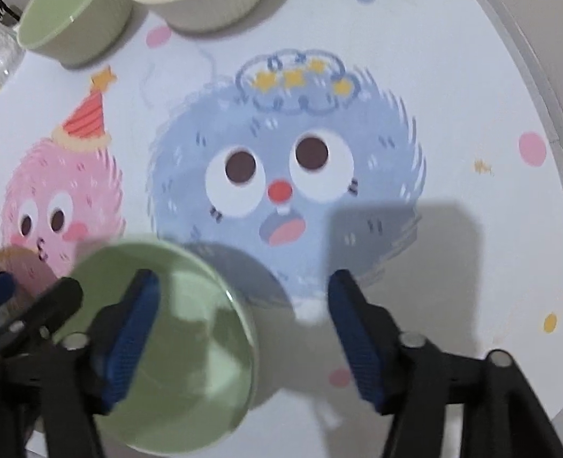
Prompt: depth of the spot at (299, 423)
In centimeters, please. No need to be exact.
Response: 18 cm

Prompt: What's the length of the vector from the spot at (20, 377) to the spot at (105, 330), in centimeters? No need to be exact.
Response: 3 cm

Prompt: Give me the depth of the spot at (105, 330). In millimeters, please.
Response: 78 mm

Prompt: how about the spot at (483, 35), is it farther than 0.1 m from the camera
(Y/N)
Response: Y

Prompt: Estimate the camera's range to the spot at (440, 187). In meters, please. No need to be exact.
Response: 0.18 m

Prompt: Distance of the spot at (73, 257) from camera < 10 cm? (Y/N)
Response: N

